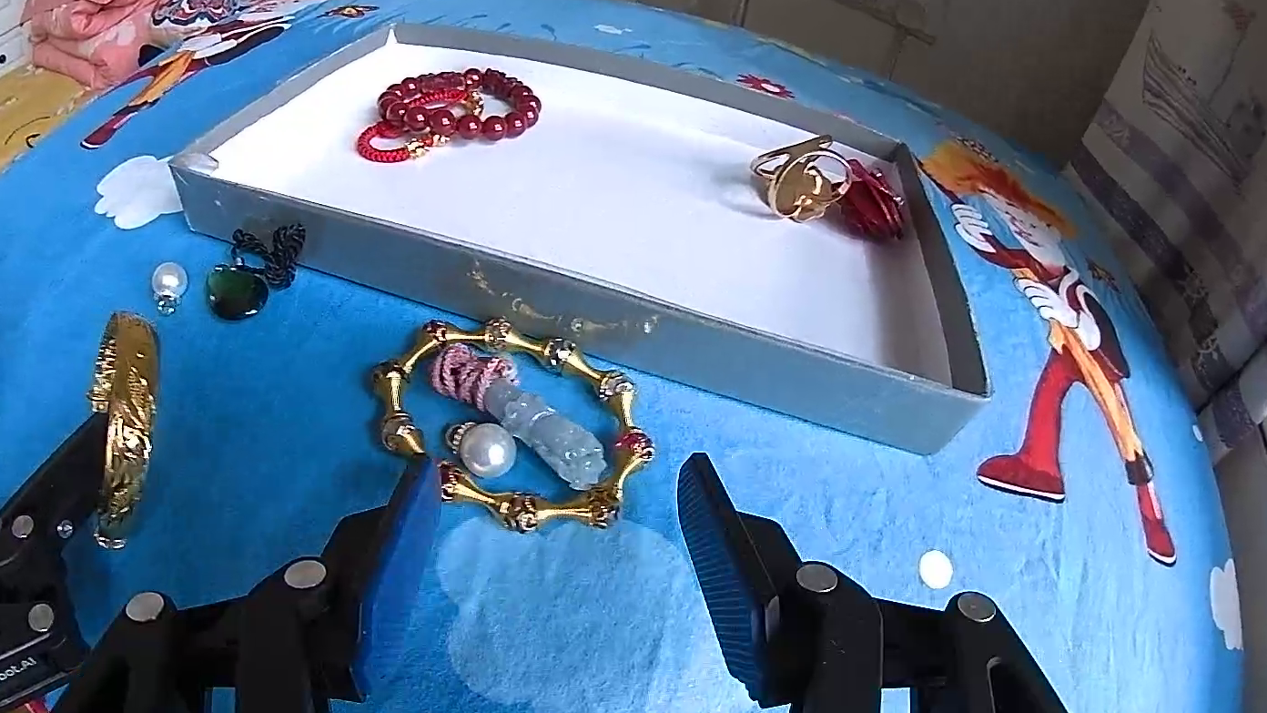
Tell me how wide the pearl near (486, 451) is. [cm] Maybe 1.4 cm.
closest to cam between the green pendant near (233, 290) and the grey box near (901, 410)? That's the grey box.
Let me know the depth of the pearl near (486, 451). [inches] About 5.3 in from the camera.
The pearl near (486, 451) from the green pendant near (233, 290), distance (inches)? Best guess: 4.3 in.
